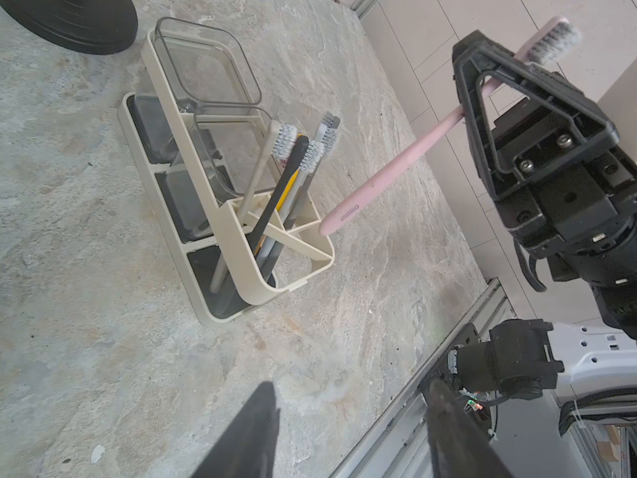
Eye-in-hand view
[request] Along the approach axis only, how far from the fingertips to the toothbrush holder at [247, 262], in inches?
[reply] About 5.2 inches
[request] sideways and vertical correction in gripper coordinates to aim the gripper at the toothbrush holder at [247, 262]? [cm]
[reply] 7.7 centimeters to the left, 5.5 centimeters down
